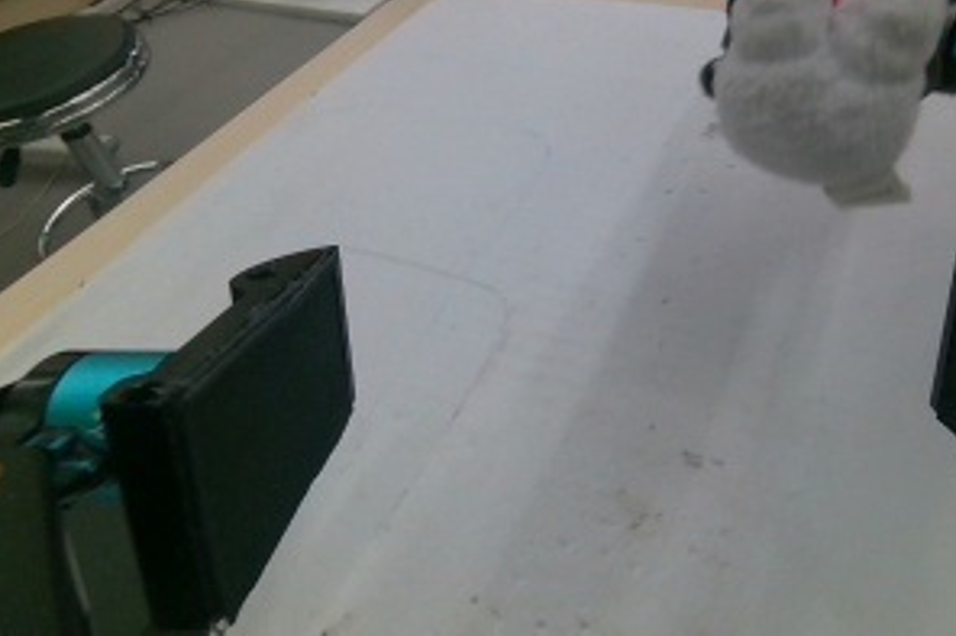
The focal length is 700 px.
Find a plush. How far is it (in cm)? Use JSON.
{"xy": [841, 14], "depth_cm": 15.9}
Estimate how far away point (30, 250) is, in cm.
145.5
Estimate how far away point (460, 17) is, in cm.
58.4
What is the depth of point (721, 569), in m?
0.245
